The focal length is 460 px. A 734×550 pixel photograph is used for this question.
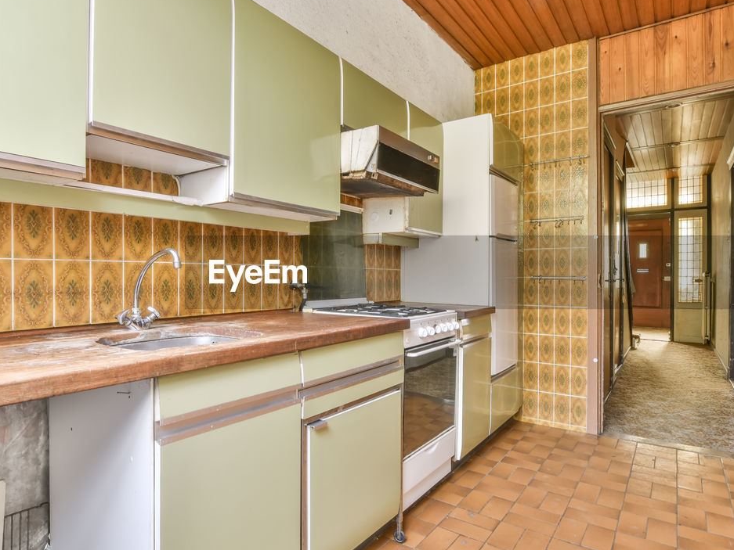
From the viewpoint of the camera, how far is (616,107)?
11.0 ft

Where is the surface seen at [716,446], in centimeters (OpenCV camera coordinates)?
(230, 114, 320)

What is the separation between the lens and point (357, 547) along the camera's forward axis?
1706mm

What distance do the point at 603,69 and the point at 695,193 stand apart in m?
5.92

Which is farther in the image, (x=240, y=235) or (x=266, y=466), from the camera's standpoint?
(x=240, y=235)

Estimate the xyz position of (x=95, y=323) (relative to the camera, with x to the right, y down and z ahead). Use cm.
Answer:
(-93, 17, 149)

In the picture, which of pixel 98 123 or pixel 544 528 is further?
pixel 544 528

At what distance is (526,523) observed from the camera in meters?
2.11

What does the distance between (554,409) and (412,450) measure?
1844 millimetres

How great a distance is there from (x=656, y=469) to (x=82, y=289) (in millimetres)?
3123

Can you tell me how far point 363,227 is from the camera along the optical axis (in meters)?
2.73

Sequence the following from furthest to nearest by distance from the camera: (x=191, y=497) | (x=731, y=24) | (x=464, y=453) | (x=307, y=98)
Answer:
(x=731, y=24)
(x=464, y=453)
(x=307, y=98)
(x=191, y=497)

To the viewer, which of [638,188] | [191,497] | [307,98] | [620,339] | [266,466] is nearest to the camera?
[191,497]

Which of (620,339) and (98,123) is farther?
(620,339)

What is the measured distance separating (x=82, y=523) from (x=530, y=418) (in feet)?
10.3

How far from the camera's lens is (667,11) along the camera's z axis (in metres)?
3.13

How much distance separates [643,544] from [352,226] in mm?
1984

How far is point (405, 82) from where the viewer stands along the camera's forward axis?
10.2 feet

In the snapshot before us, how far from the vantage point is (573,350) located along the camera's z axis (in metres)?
3.44

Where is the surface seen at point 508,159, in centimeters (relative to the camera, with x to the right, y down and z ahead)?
(98, -81, 327)

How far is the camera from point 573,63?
350cm

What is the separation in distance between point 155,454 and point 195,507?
189 millimetres

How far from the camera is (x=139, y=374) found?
947mm
